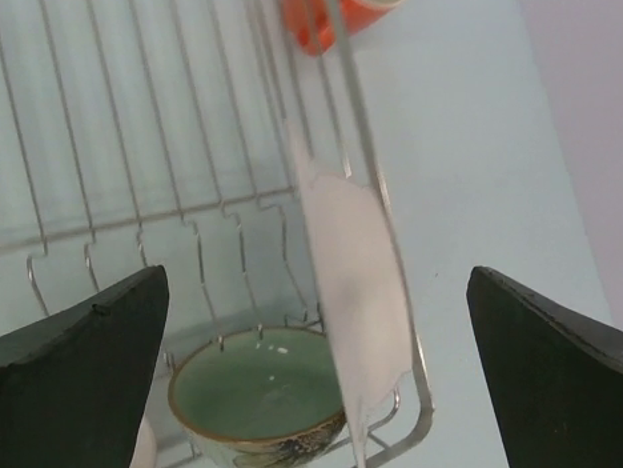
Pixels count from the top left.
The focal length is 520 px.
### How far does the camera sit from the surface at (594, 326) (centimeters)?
roughly 9.8 centimeters

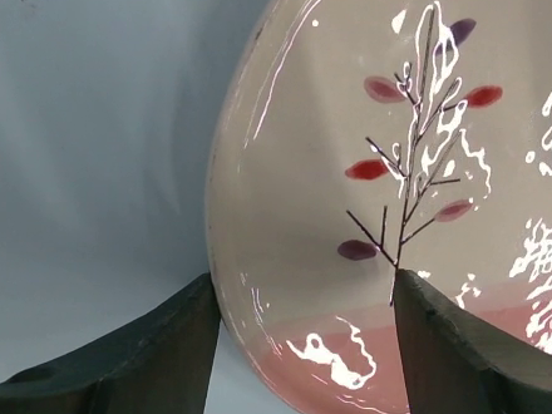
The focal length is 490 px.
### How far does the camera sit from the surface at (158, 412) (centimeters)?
roughly 9.3 centimeters

